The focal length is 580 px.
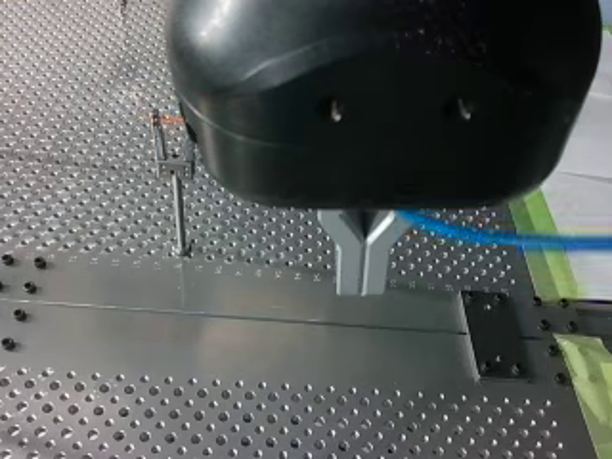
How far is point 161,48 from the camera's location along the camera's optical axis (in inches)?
33.10

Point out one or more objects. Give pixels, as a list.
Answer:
- blue cable [574, 241]

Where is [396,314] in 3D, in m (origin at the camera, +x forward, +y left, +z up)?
(0.573, -0.090, -0.084)

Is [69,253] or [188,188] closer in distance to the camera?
[69,253]

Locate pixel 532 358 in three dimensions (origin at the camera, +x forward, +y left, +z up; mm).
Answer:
(559, -219, -125)

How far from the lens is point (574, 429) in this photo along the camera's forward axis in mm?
514

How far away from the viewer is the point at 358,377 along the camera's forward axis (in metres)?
0.52

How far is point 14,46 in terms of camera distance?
2.618ft

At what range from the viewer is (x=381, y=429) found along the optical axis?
489mm

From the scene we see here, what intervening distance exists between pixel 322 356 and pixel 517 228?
30.2cm

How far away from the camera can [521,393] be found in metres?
0.53

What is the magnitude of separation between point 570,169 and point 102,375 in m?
0.63

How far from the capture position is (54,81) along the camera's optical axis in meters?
0.76

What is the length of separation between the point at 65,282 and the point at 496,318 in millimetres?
422

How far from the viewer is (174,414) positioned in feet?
1.58

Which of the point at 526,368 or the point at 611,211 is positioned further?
the point at 611,211

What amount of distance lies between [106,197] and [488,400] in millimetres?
439

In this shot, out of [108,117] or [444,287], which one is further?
[108,117]
